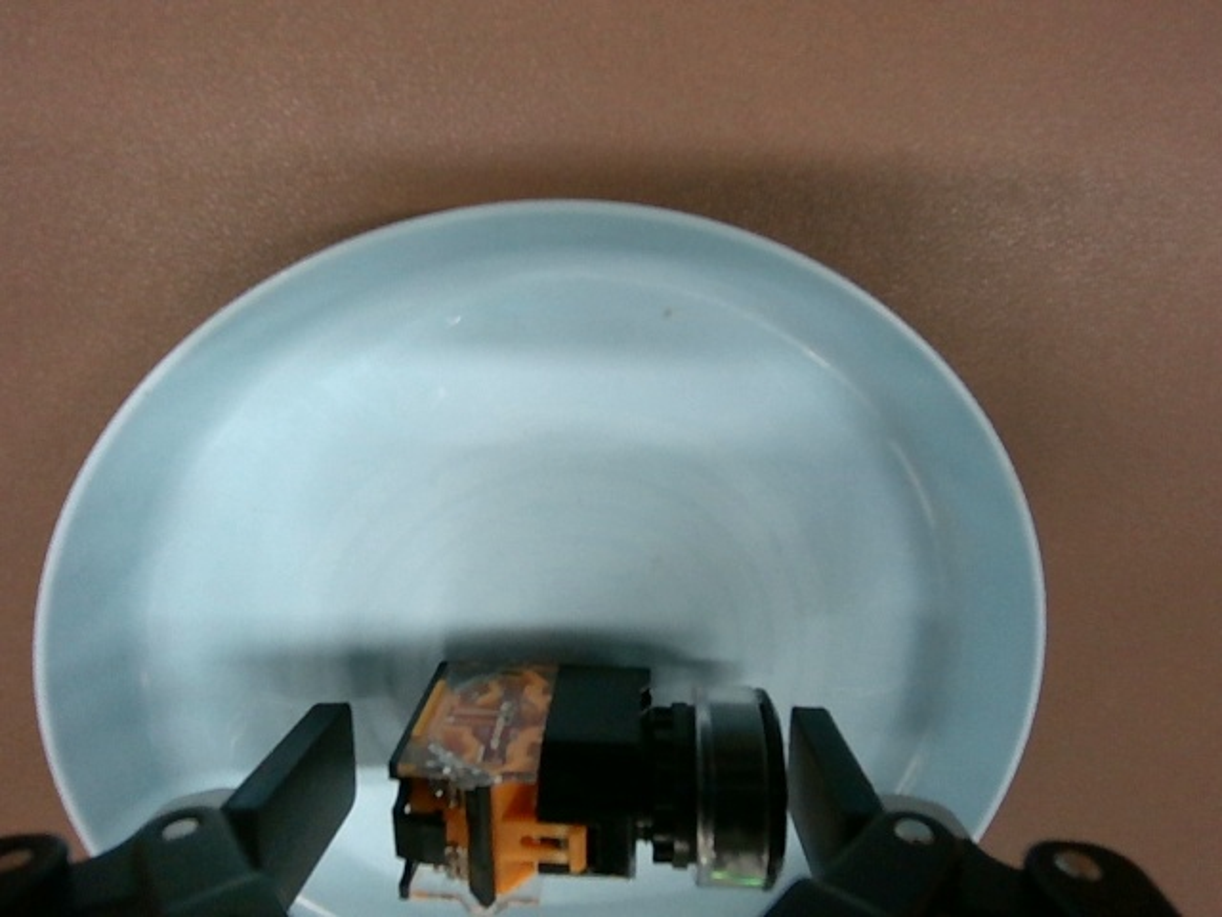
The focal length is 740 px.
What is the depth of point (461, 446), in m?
0.14
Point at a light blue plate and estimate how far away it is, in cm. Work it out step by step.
Pixel: (554, 428)
Edges: (40, 625), (1014, 477)
Span in the image = √((1014 - 40)² + (625 - 477)²) = 985 px
True span ≈ 16.9 cm
Depth = focal length · true span / span in the image = 740 · 16.9 / 985 = 12.7 cm
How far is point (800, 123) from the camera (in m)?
0.13
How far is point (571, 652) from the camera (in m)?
0.15
